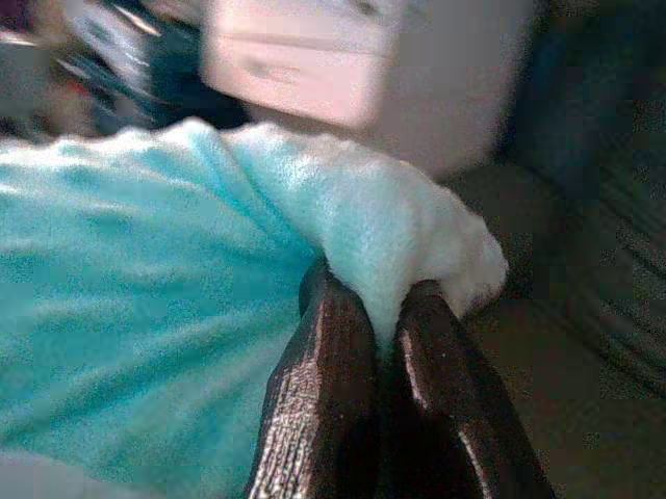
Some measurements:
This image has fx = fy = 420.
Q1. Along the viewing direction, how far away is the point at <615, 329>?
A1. 59.6 centimeters

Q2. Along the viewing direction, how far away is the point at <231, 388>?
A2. 9.0 centimeters

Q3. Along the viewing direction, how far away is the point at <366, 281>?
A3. 7.2 centimeters

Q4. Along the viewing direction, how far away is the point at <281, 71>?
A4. 58.6 centimeters

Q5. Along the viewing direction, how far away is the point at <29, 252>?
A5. 9.4 centimeters

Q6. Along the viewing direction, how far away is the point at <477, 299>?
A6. 11.7 centimeters

